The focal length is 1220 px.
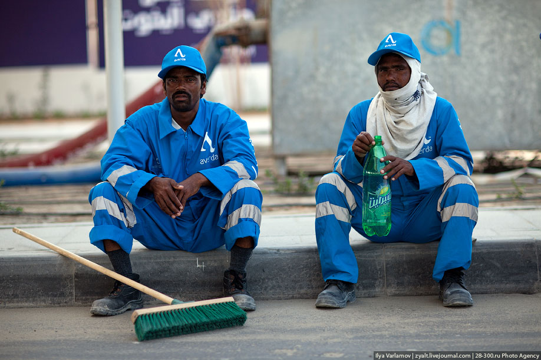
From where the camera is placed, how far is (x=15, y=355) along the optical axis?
6.07 m

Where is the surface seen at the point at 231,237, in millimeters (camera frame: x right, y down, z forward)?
(-231, 339, 7223)

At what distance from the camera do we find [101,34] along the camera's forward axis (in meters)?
41.3

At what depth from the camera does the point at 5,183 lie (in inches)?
581

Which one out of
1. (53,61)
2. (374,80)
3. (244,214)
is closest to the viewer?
(244,214)

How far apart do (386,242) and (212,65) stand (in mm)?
8734

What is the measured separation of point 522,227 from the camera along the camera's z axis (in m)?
8.74

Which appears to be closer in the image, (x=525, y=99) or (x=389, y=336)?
(x=389, y=336)

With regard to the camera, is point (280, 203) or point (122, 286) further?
point (280, 203)

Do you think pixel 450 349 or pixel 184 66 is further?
pixel 184 66

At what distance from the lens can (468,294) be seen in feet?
23.6

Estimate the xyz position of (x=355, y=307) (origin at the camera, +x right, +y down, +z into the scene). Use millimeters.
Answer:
(510, 774, 7379)

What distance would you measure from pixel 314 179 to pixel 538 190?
3.01 meters

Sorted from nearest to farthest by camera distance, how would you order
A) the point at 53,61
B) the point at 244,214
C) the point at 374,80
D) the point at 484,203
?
the point at 244,214, the point at 484,203, the point at 374,80, the point at 53,61

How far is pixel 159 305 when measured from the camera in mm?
7777

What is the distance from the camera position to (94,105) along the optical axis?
42.7m

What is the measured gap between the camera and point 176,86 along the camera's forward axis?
24.8ft

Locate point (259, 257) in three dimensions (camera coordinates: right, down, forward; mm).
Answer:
(-70, 499, 7879)

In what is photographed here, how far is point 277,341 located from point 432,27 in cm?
879

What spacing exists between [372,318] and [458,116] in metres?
8.16

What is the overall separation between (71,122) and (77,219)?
29187mm

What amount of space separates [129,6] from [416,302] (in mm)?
35513

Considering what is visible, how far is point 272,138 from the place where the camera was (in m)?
15.0
